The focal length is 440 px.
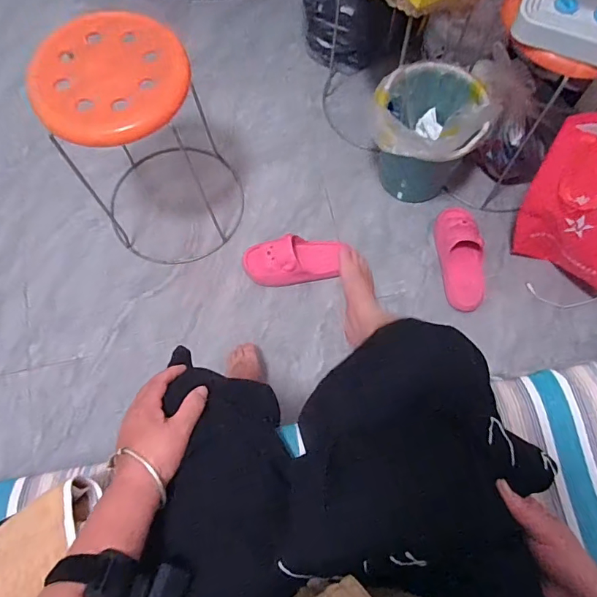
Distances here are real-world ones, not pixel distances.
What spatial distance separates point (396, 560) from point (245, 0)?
5.777 ft

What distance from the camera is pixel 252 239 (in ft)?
3.866

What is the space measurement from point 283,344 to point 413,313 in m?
0.325

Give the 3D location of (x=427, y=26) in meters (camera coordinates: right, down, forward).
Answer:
(0.379, -0.792, 1.352)

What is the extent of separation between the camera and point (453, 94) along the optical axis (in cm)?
109.9

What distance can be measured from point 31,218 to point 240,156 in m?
0.578

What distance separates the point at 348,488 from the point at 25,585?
291mm

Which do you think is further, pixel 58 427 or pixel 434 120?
pixel 434 120

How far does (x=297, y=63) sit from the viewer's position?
1.434 m

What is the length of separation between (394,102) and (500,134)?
0.305 meters

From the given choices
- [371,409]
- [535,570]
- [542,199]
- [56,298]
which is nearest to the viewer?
[535,570]

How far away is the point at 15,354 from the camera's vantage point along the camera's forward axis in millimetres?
1079

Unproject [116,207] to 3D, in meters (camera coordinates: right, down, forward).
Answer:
(-0.478, -0.237, 1.212)

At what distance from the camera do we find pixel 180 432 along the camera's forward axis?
422 mm

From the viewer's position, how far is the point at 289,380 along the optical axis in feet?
3.393

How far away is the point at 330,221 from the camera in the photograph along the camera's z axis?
47.60 inches

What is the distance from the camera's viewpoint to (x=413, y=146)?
0.935m

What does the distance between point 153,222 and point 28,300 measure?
0.360 metres

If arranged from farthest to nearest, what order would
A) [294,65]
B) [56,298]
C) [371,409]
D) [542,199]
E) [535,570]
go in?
1. [294,65]
2. [56,298]
3. [542,199]
4. [371,409]
5. [535,570]

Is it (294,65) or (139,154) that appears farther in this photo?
(294,65)

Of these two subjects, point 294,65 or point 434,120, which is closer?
point 434,120

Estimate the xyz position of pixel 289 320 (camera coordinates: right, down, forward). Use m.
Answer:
(-0.022, 0.056, 1.085)

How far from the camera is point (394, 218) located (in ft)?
3.999
